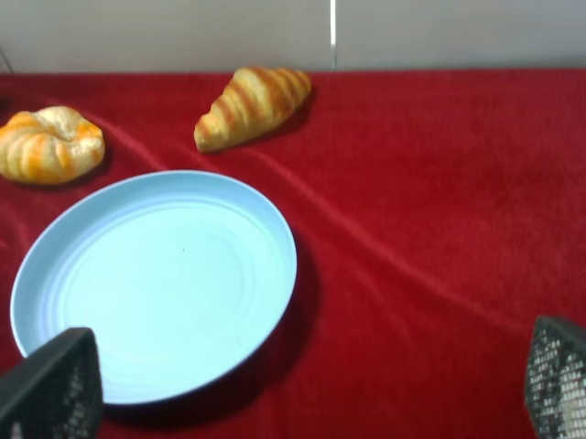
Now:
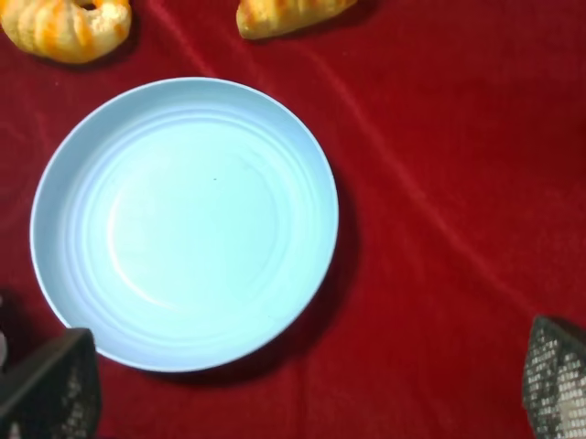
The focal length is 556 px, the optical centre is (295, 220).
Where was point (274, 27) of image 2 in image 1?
[225, 138]
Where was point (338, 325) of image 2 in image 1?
[311, 351]
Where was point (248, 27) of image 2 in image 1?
[204, 140]
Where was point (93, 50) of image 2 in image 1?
[72, 170]
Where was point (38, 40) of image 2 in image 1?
[24, 166]
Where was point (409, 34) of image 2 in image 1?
[336, 133]
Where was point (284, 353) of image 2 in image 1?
[262, 384]
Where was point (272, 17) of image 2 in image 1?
[223, 130]
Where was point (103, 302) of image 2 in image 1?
hidden
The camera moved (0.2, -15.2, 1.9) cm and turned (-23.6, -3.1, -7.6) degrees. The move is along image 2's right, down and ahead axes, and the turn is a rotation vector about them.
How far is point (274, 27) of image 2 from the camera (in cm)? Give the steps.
In image 1: (225, 138)
Lens distortion: small
Corrected for the turn = (225, 138) rotated by (23.6, 3.1, 7.6) degrees = (277, -134)
Shift in y = -134 - 27 = -161 px
Pixels from centre = -134 - 220 = -354 px
Depth = (focal length * move down - pixels from centre * move ahead) / shift = (556 * (-15.2) - (-354) * 1.9) / (-161) = (-8451.2 - (-672.6)) / (-161) = -7778.6 / (-161) = 48.3 cm
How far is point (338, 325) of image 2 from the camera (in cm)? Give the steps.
In image 1: (311, 351)
Lens distortion: small
Corrected for the turn = (311, 351) rotated by (23.6, 3.1, 7.6) degrees = (339, 122)
Shift in y = 122 - 325 = -203 px
Pixels from centre = 122 - 220 = -98 px
Depth = (focal length * move down - pixels from centre * move ahead) / shift = (556 * (-15.2) - (-98) * 1.9) / (-203) = (-8451.2 - (-186.2)) / (-203) = -8265 / (-203) = 40.7 cm
